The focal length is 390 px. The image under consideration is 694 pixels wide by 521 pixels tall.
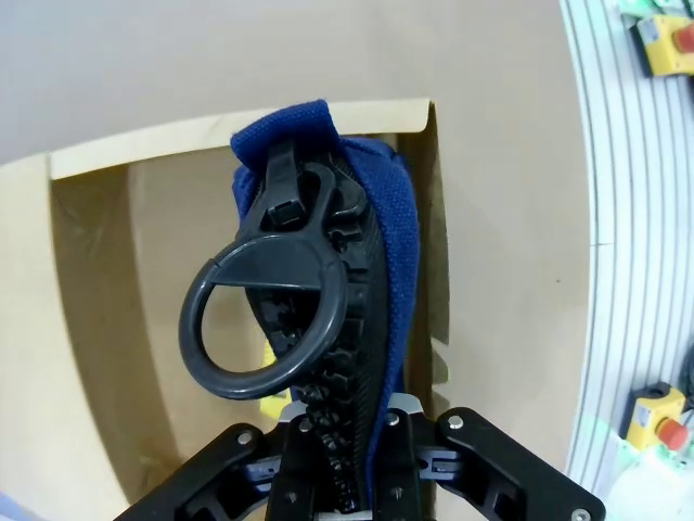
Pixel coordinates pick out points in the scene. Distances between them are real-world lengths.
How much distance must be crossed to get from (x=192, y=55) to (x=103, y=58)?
0.07 metres

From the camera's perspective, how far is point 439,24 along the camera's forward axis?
0.22 metres

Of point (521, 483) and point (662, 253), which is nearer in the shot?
point (521, 483)

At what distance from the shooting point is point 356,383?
3.39 inches

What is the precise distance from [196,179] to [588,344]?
0.45 m

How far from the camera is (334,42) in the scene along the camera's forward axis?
0.22 meters

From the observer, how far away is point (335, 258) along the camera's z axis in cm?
7.9

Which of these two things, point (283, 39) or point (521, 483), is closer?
point (521, 483)

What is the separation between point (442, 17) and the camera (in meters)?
0.22

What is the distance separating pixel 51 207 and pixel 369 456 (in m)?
0.17

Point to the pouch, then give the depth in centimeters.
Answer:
(382, 243), 9.1 centimeters

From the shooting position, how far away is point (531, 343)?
0.26m

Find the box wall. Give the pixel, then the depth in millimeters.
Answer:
(97, 283), 188 millimeters

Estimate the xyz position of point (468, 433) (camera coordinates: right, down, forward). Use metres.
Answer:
(0.032, 0.045, 0.097)

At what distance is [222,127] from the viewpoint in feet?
0.47

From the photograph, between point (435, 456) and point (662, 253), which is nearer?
point (435, 456)

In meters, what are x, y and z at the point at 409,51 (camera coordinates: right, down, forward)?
(0.037, -0.135, 0.221)

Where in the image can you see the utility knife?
[272,404]

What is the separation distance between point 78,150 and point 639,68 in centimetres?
55.9

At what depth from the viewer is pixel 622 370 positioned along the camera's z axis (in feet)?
1.39
